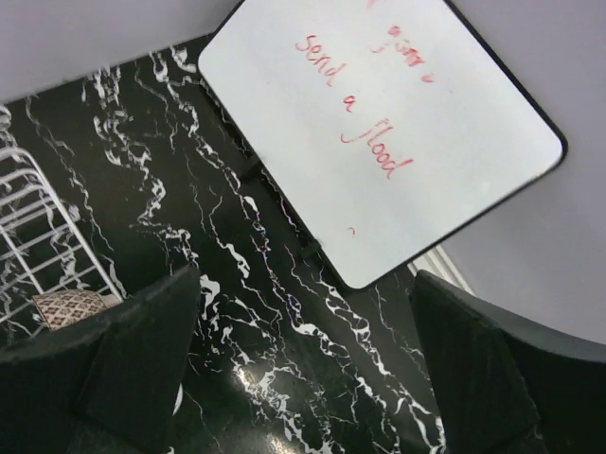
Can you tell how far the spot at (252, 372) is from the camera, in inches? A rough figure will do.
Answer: The camera is 18 inches from the spot at (252, 372).
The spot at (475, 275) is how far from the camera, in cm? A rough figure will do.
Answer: Somewhere near 59 centimeters.
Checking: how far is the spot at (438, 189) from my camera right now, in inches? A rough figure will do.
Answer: It's about 17 inches away.
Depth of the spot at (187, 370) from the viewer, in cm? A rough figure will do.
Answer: Somewhere near 45 centimeters.
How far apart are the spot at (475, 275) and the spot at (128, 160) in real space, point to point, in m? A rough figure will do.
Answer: The distance is about 0.55 meters.
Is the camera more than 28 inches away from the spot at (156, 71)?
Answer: No
